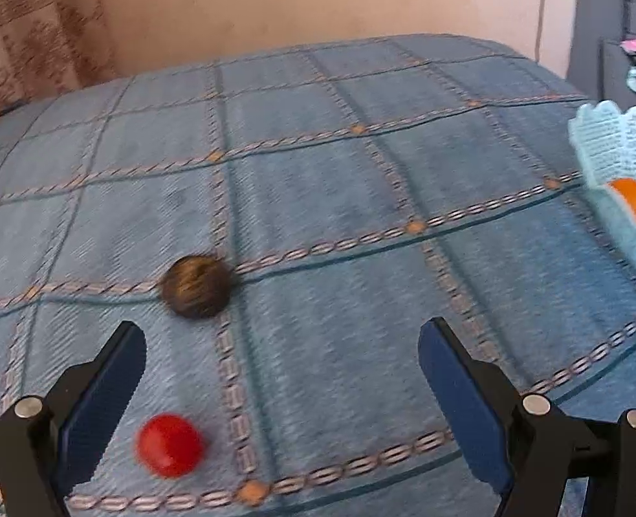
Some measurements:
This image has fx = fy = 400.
Work out how far the blue checked bedspread at (351, 178) is from the camera's viewpoint. Answer in a sentence.
From the viewpoint of this photo, the blue checked bedspread at (351, 178) is 28.9 centimetres away.
Work out how far the small red fruit at (170, 443) is from the camera's viewpoint. Answer in a sentence.
From the viewpoint of this photo, the small red fruit at (170, 443) is 14.3 centimetres away.
Work out how far the basket at (610, 152) is from the camera's viewpoint. Answer in a sentence.
From the viewpoint of this photo, the basket at (610, 152) is 25.5 centimetres away.
